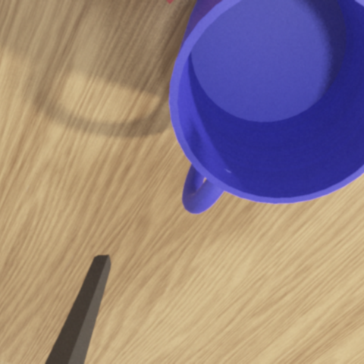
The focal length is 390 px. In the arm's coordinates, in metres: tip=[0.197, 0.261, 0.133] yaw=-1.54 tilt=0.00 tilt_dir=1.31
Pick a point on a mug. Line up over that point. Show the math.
Mug: pixel (285, 97)
Going straight down, the gripper lands at: (243, 124)
Gap right in the picture ~ 0.023 m
Gap up in the picture ~ 0.018 m
Picture right, in the arm's axes = (cos(yaw), sin(yaw)) = (cos(-1.54), sin(-1.54)) = (0.031, -1.000)
Picture up, in the arm's axes = (-sin(yaw), cos(yaw)) = (1.000, 0.031)
Move = gap right * picture right + gap up * picture up = 0.023 * (0.031, -1.000) + 0.018 * (1.000, 0.031) = (0.019, -0.022) m
Target = tip + move = (0.197, 0.261) + (0.019, -0.022) = (0.216, 0.239) m
Distance to move = sqrt(0.019**2 + (-0.022)**2) = 0.029 m
Already lined up (within 0.02 m)? 0.029 >= 0.02, so no
